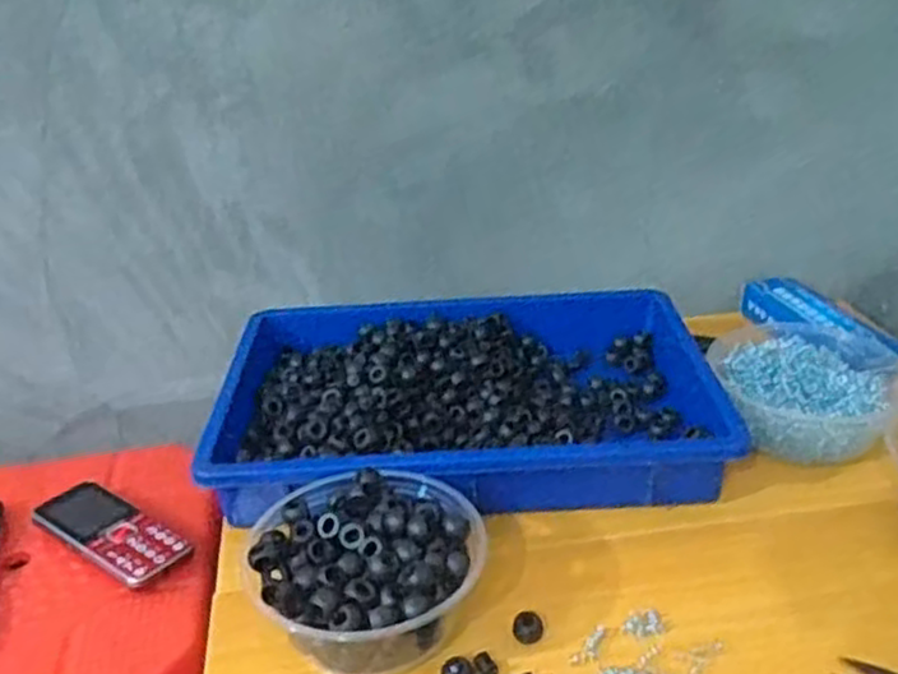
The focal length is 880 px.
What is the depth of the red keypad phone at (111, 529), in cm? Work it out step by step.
Edges: (57, 494), (167, 569)
Physical size across the line of sight ≈ 9.6 cm
Apparent size = √((167 − 57)² + (569 − 494)²) = 133 px
Depth = focal length × physical size ÷ apparent size = 880 × 9.6 ÷ 133 = 63.5 cm
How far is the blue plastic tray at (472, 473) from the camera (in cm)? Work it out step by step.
Edges: (191, 462), (750, 434)
Physical size across the line of sight ≈ 42.7 cm
Apparent size = √((750 − 191)² + (462 − 434)²) = 560 px
Depth = focal length × physical size ÷ apparent size = 880 × 42.7 ÷ 560 = 67.1 cm
